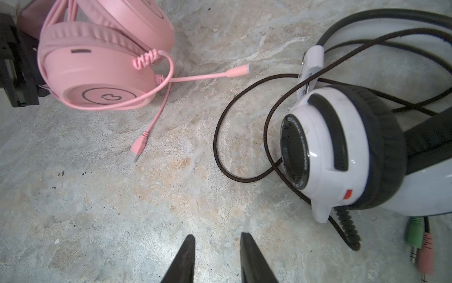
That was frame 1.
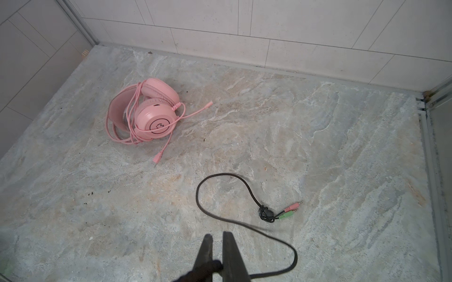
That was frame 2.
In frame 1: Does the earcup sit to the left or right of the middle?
right

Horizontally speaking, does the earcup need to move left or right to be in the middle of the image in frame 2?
right

